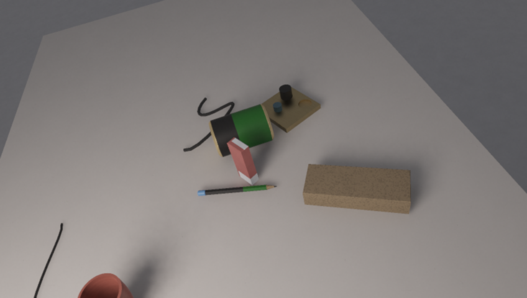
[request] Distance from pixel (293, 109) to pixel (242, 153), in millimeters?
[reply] 206 mm.
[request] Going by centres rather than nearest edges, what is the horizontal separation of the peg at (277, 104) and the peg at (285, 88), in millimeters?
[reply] 42 mm.
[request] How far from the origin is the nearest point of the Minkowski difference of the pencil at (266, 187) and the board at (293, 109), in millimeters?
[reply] 133 mm.
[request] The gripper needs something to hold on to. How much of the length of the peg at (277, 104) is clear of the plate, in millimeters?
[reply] 13 mm.
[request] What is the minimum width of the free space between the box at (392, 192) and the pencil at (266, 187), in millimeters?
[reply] 54 mm.
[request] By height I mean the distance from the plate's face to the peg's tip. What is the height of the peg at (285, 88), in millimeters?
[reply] 22 mm.
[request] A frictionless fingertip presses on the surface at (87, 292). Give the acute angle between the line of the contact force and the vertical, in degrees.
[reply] 89°.
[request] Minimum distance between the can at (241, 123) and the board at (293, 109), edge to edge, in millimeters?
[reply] 14 mm.
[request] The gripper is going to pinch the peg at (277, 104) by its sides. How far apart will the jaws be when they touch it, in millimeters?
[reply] 18 mm.
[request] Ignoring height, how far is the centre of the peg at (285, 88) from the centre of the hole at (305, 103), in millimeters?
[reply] 49 mm.
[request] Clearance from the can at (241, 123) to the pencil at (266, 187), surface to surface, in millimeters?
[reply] 66 mm.
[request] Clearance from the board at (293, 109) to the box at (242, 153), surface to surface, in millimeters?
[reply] 116 mm.
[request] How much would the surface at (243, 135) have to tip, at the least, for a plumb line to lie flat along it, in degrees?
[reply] 28°.
